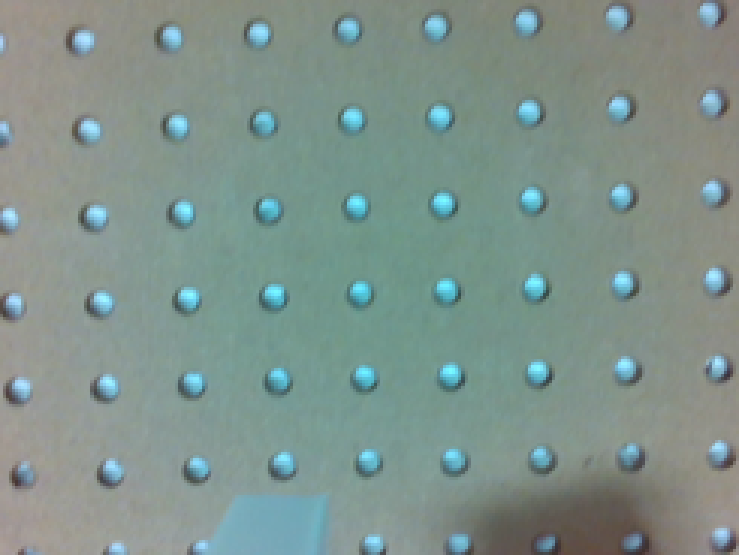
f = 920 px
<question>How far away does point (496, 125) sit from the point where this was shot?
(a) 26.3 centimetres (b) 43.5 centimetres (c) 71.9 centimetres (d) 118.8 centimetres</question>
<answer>(a) 26.3 centimetres</answer>
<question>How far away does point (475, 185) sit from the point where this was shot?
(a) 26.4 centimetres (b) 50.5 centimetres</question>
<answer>(a) 26.4 centimetres</answer>
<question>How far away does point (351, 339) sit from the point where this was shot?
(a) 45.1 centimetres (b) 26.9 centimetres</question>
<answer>(b) 26.9 centimetres</answer>
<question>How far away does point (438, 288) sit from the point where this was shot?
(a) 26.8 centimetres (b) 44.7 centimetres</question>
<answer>(a) 26.8 centimetres</answer>
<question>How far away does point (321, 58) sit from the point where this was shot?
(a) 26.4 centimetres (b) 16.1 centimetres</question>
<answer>(a) 26.4 centimetres</answer>
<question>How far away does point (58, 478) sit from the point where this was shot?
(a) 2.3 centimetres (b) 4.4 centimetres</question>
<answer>(b) 4.4 centimetres</answer>
